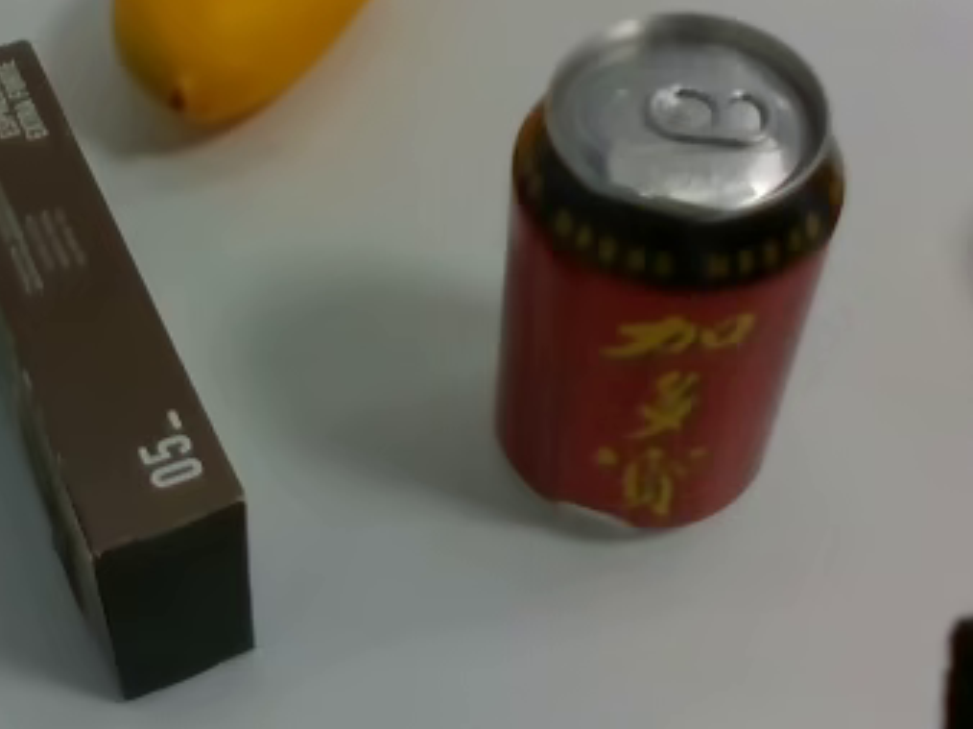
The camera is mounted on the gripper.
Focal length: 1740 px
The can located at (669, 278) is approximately six centimetres in width.
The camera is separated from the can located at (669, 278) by thirty-four centimetres.
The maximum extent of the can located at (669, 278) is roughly twelve centimetres.
